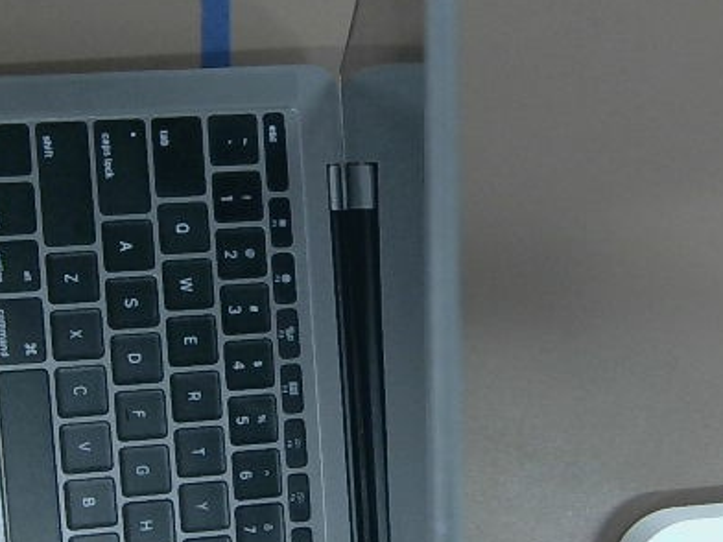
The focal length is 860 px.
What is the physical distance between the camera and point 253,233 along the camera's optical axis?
30.1 cm

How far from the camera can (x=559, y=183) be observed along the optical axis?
1.086 feet

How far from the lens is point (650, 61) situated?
334 mm

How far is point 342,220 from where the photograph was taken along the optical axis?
22.2 cm

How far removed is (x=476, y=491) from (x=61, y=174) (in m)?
0.194

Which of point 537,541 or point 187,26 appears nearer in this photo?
point 187,26

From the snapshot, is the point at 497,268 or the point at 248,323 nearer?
the point at 248,323

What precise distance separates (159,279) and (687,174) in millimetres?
207

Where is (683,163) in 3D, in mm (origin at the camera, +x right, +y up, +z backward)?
(127, 43, -339)

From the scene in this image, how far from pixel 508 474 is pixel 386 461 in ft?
0.524

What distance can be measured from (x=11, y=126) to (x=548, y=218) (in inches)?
7.71

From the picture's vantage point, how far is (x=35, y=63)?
294 millimetres

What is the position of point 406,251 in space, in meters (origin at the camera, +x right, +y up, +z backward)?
(0.009, 0.004, -0.174)

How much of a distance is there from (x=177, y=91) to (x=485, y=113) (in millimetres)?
113

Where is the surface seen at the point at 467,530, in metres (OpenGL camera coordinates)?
(0.042, -0.103, -0.335)

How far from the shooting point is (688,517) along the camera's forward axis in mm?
341

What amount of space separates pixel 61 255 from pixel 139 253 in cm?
2.6

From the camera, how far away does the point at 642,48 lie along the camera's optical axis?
1.093 feet

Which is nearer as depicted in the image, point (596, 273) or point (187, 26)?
point (187, 26)

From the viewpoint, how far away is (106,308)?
0.965ft

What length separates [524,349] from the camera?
1.092 feet
